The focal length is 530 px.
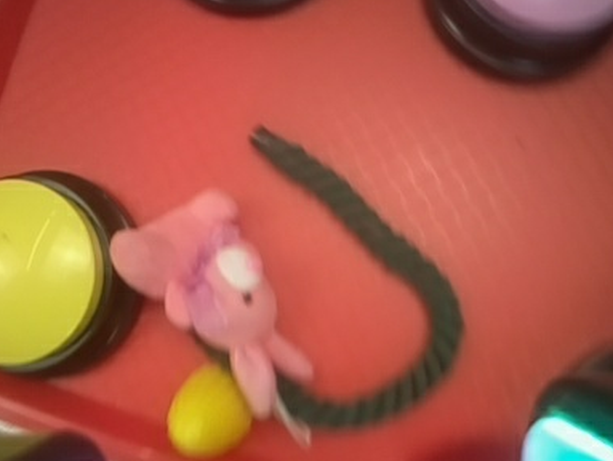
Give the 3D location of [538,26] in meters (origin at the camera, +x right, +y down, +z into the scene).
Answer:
(0.087, -0.077, 0.198)

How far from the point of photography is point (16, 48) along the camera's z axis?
0.24 metres

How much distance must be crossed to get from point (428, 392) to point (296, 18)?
0.17 m

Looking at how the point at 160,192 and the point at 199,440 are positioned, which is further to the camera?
the point at 160,192

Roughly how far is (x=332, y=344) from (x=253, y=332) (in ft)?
0.13

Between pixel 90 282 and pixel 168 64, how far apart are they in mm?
103

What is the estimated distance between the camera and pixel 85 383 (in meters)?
0.22

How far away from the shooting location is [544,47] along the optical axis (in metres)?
0.21

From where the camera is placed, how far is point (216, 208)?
204mm

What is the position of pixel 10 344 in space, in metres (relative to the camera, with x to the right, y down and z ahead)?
(-0.109, 0.042, 0.191)

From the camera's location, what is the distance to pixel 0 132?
236 mm

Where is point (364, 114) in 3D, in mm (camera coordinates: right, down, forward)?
(24, -50, 229)

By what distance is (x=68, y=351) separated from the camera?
0.20m

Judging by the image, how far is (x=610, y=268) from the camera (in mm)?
215

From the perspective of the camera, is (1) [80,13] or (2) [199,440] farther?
(1) [80,13]

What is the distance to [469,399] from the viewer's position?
209 millimetres

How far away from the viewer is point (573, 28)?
19.7 cm

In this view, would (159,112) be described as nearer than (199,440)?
No

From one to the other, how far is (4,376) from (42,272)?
60 millimetres

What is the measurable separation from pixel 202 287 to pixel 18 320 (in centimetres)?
6.9

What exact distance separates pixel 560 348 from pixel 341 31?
0.16m
